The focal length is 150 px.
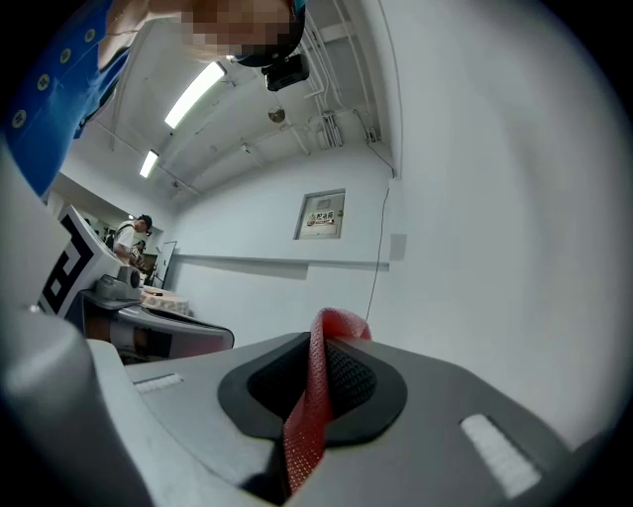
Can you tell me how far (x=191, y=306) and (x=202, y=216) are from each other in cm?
175.8

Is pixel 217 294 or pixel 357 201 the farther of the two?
pixel 217 294

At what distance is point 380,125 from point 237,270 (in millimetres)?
2410

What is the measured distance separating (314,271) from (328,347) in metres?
1.182

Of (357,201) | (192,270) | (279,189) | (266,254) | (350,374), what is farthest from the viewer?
(192,270)

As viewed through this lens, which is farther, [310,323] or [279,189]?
[279,189]

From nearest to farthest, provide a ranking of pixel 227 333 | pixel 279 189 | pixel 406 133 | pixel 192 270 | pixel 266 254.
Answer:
1. pixel 227 333
2. pixel 406 133
3. pixel 266 254
4. pixel 279 189
5. pixel 192 270

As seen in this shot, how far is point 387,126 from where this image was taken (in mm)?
1221

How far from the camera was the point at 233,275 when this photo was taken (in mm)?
1790

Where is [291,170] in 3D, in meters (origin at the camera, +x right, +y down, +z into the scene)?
(-0.333, -1.118, 1.865)

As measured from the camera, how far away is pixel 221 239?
1.959 meters

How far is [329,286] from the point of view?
1.172 m

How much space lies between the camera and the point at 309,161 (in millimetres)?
1791

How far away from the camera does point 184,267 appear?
2485 mm

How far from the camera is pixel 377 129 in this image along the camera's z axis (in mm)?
1370

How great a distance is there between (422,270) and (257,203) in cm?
198.0

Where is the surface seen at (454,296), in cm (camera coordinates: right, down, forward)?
(32.1, 9.9, 26.8)

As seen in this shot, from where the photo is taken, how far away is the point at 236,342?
1444mm

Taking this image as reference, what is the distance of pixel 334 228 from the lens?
4.371 feet

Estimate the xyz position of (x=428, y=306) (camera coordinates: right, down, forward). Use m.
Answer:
(0.391, 0.183, 0.433)

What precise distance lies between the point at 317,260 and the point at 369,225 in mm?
517

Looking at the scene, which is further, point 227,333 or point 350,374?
point 227,333

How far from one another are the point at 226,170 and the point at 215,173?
32.0 cm
